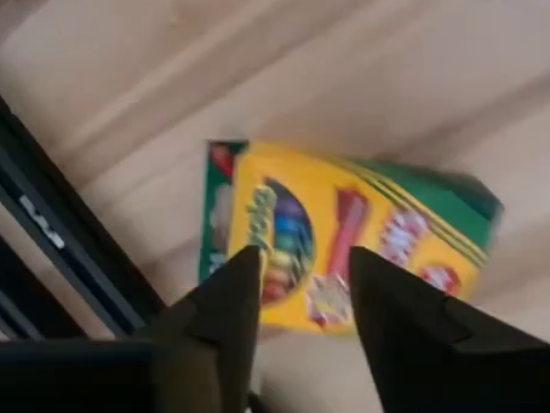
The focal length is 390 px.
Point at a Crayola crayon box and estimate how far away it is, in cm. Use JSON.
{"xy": [298, 202], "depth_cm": 14.2}
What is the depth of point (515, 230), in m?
0.169
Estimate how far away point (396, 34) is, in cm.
15.0
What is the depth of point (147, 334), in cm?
6.1
